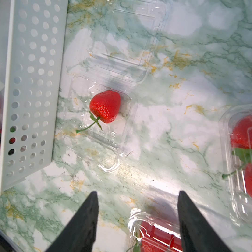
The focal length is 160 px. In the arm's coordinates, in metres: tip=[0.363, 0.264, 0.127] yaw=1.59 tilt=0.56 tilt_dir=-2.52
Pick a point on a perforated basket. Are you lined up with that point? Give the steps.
Perforated basket: at (31, 71)
Spot straight below the gripper: (163, 152)
Offset right in the picture ≈ -0.170 m
Offset up in the picture ≈ 0.099 m
Picture right, in the arm's axes = (cos(yaw), sin(yaw)) = (cos(1.59), sin(1.59)) = (-0.019, 1.000)
Picture up, in the arm's axes = (-sin(yaw), cos(yaw)) = (-1.000, -0.019)
Move = offset right × picture right + offset up × picture up = -0.170 × (-0.019, 1.000) + 0.099 × (-1.000, -0.019) = (-0.096, -0.172) m
Goal = tip + move = (0.363, 0.264) + (-0.096, -0.172) = (0.267, 0.092) m
Length of the move = √((-0.096)² + (-0.172)²) = 0.197 m
Lined up (within 0.02 m)? 0.197 ≥ 0.02, so no
